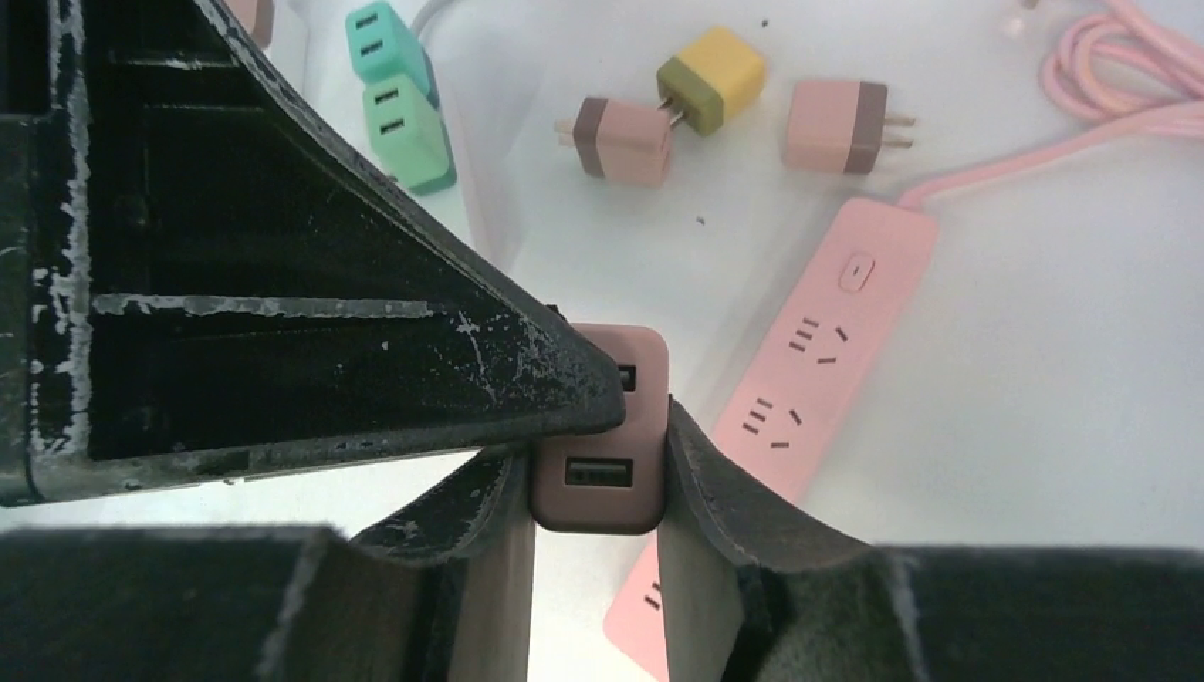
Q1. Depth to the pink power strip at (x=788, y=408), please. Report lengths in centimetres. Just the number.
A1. 26.3

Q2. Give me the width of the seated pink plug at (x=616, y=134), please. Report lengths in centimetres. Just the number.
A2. 4.1

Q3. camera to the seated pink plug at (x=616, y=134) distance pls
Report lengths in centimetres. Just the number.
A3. 30.5

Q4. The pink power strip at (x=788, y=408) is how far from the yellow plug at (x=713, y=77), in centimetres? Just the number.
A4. 17.8

